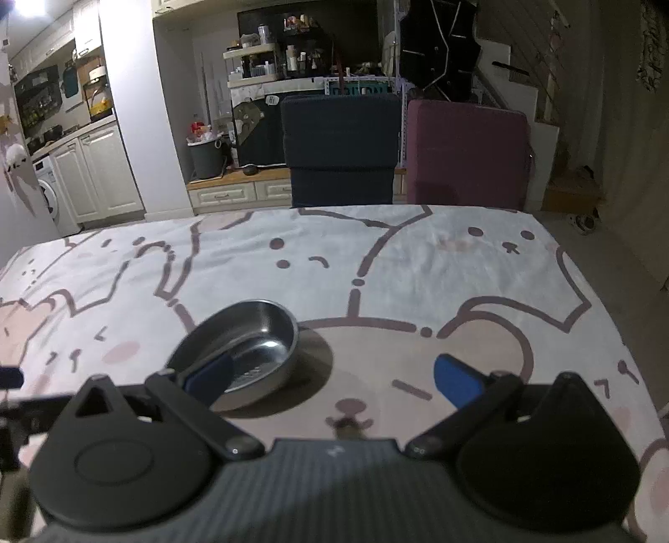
### Looking at this photo, what's the depth of the surface at (417, 120)?
A. 1.8 ft B. 2.8 ft C. 4.6 ft D. 7.5 ft
C.

### Say how far the surface at (241, 29) is from the surface at (417, 120).
A. 8.7 ft B. 4.6 ft C. 16.3 ft D. 2.5 ft
B.

### Relative to the camera, is the surface at (241, 29) nearer than the surface at (543, 278)?
A. Yes B. No
B.

### Find the depth of the surface at (170, 67).
A. 4.8 ft B. 12.2 ft C. 3.0 ft D. 7.6 ft
A.

### How far is the surface at (187, 233) from the surface at (529, 397)?
A. 0.2 ft B. 0.4 ft C. 1.6 ft D. 0.8 ft
C.

